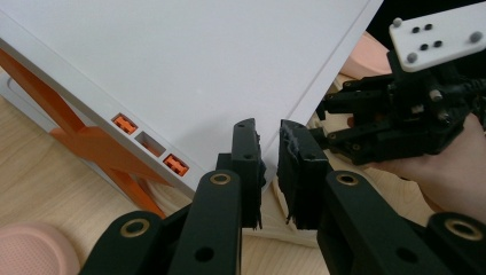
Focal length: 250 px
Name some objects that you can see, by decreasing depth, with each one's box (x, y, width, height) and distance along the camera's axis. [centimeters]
pink plastic object: [340, 33, 51, 46]; 40.8 cm
pink plastic object: [0, 222, 80, 53]; 19.3 cm

